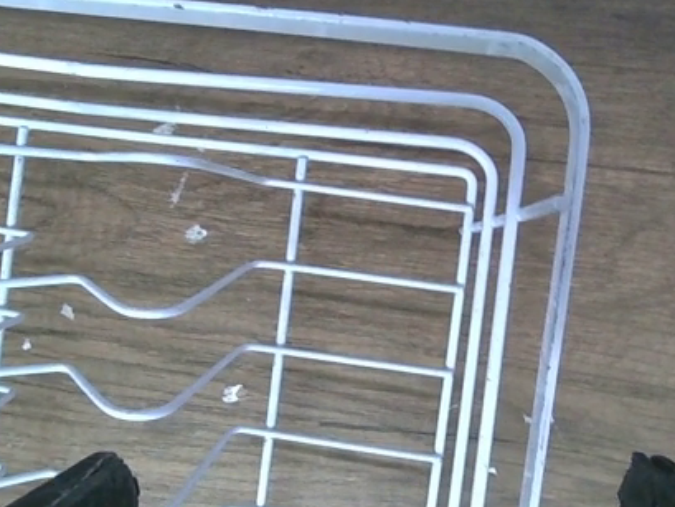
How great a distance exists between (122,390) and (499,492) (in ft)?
0.516

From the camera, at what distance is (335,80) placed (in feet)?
0.850

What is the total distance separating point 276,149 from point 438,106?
67 mm

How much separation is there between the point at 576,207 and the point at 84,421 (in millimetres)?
220

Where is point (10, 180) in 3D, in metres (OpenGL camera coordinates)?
(-0.137, 0.030, -0.276)

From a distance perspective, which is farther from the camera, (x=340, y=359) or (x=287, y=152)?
(x=287, y=152)

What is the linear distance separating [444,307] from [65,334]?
0.157 m

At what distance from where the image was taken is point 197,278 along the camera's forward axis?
0.869 feet

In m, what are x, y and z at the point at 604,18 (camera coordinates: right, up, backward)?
(0.104, 0.091, -0.246)

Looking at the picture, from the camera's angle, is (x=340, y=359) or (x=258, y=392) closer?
(x=340, y=359)

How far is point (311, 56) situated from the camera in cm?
26.0

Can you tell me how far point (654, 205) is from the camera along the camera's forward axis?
0.794 feet

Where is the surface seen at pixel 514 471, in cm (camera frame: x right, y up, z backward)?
(6.9, -8.5, -24.7)

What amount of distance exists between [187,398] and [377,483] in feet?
0.274

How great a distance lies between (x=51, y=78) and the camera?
275mm

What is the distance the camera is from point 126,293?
0.269m

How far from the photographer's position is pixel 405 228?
254mm

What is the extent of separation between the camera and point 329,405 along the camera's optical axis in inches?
10.11

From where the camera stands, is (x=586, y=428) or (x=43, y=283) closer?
(x=586, y=428)

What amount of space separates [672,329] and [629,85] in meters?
0.096

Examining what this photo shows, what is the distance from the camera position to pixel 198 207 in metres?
0.265
